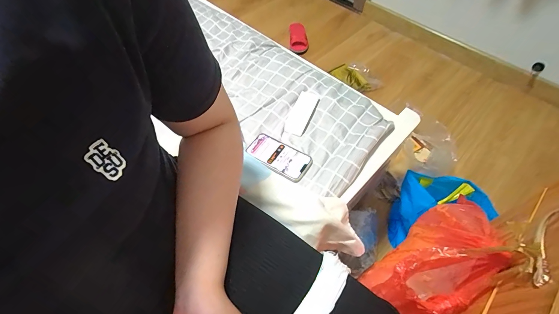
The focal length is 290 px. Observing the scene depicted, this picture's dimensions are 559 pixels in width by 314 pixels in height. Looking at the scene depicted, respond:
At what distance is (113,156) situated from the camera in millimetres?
213

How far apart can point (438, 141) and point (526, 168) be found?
44.9cm

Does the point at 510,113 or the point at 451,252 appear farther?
the point at 510,113

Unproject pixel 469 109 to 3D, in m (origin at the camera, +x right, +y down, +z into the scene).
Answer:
(0.866, -0.216, 1.298)

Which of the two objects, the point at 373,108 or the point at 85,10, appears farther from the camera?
the point at 373,108

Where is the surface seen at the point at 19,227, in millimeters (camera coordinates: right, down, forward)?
(-173, 47, 190)

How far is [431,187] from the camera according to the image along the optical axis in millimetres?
860

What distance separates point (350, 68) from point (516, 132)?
764mm

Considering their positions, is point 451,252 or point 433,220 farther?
point 433,220

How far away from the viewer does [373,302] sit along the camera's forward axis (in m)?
0.37

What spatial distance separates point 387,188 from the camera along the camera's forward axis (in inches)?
40.30

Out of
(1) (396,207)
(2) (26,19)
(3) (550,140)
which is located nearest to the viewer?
(2) (26,19)

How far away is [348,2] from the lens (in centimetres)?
185.5

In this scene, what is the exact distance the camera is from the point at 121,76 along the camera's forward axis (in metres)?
0.20

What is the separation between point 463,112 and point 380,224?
0.72m

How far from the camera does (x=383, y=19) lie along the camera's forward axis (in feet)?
5.12

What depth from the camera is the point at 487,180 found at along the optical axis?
1.20m

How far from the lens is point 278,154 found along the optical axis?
25.57 inches

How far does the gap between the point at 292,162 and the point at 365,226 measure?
1.324 ft

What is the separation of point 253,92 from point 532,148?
1.14 metres

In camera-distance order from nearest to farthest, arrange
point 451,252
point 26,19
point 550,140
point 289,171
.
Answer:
point 26,19
point 451,252
point 289,171
point 550,140

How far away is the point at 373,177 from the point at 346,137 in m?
0.44

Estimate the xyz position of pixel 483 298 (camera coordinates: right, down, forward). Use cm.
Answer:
(25.4, 17.6, 35.6)
